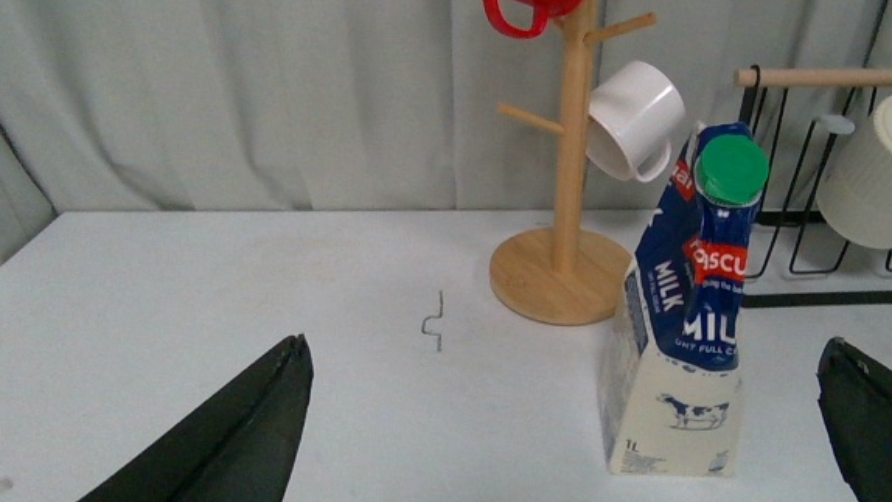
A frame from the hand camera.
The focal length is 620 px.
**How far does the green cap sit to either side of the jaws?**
right: 94 mm

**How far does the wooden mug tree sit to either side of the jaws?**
right: 41 mm

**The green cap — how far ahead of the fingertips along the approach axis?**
165 mm

